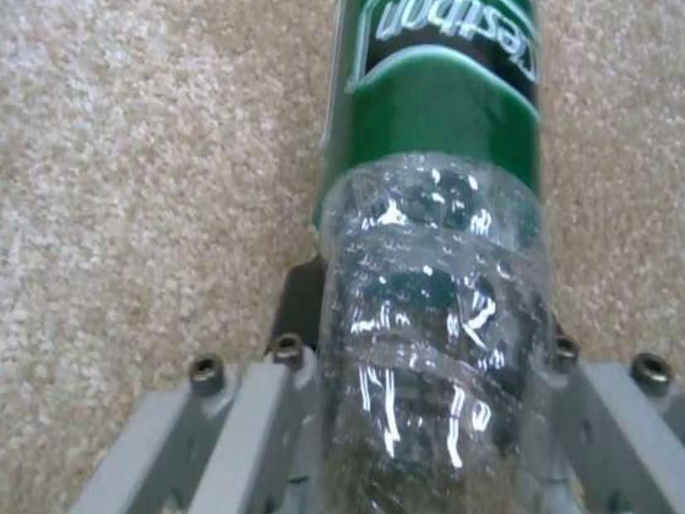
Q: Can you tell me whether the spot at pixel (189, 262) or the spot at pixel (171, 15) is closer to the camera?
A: The spot at pixel (189, 262) is nearer the lens.
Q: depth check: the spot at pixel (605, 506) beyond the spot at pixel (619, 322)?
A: No.
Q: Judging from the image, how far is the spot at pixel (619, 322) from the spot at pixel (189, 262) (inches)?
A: 5.6in or so.
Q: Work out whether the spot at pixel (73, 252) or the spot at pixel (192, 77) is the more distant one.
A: The spot at pixel (192, 77) is further.
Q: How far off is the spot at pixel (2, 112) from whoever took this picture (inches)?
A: 5.6in.
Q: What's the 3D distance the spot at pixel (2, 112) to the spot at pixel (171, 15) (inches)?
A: Roughly 2.4in in a straight line.
